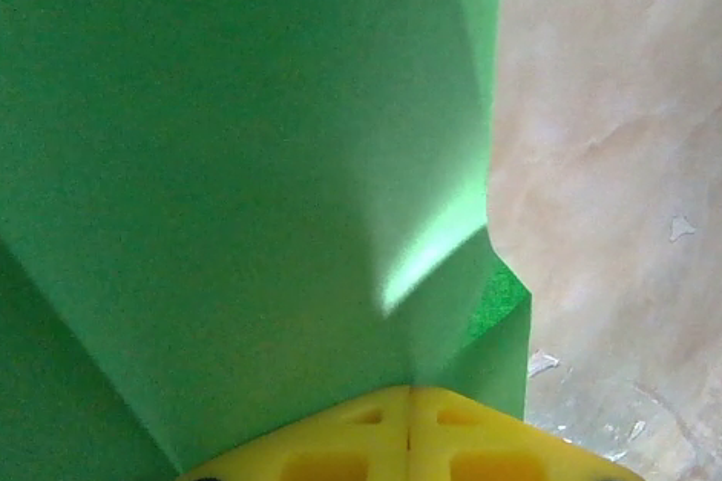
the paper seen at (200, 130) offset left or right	Left by 2cm
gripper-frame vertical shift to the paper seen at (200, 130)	Up by 5cm
